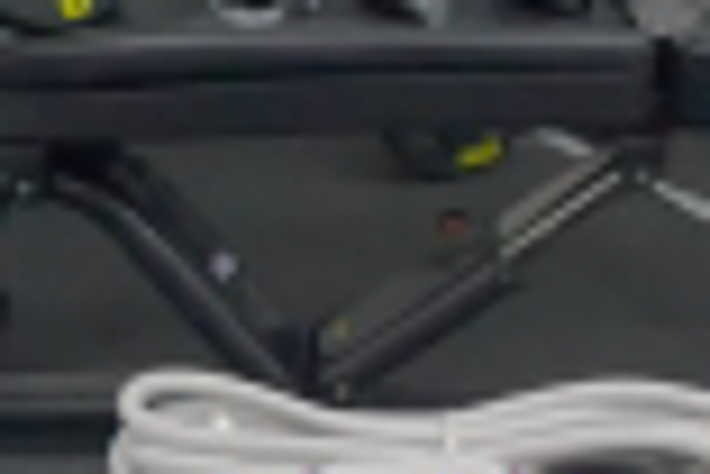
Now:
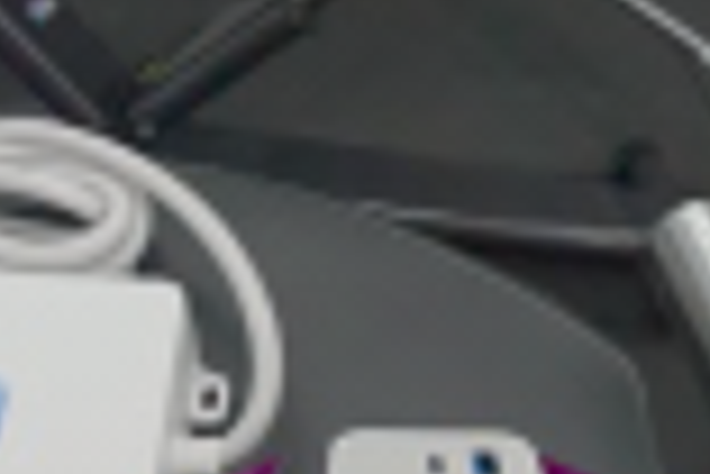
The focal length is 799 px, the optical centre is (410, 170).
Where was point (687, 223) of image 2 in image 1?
out of view
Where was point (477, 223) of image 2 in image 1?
hidden
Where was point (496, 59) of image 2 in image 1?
[618, 306]
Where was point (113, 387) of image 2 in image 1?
out of view
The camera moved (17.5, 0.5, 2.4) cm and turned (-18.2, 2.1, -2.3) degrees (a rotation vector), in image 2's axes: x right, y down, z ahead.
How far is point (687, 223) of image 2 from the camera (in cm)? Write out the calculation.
In image 1: out of view, so can't triangulate
Depth: about 34.7 cm
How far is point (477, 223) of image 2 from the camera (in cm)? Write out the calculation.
In image 1: hidden, so can't triangulate
Depth: about 96.6 cm
